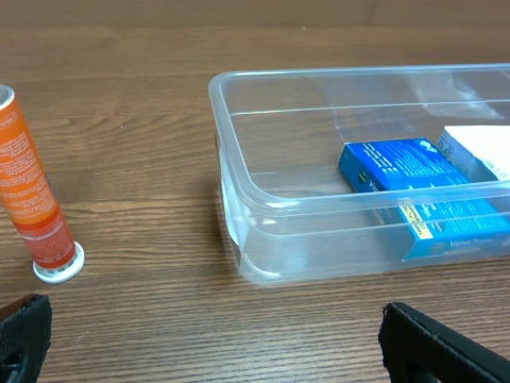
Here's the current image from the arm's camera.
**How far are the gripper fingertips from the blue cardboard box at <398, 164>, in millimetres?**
about 254 millimetres

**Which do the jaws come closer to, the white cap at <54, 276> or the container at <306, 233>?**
the container

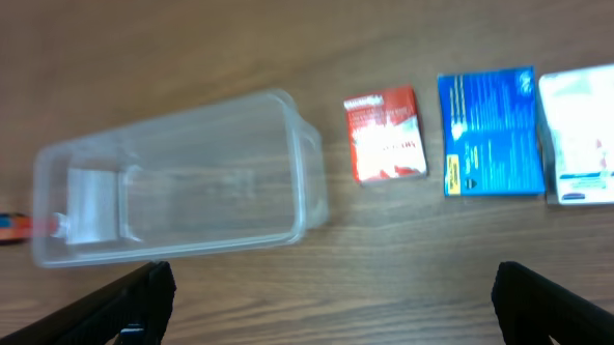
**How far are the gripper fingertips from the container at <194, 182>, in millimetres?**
about 372 millimetres

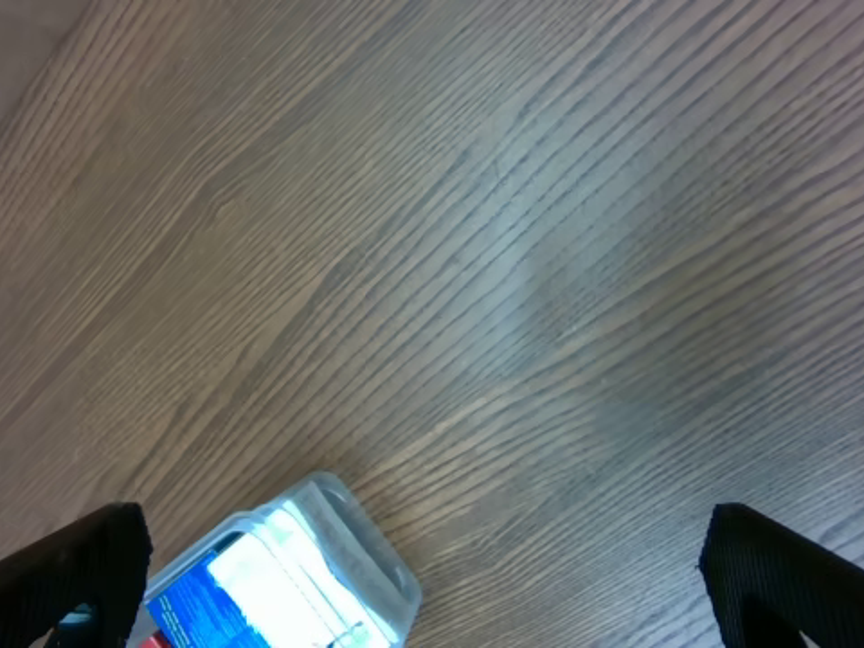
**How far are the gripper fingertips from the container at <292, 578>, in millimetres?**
about 303 millimetres

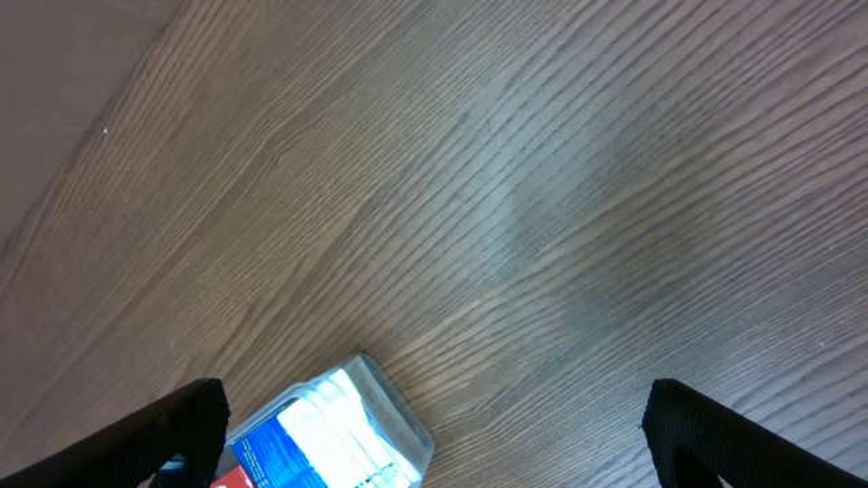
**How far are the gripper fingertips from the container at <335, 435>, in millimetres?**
about 303 millimetres

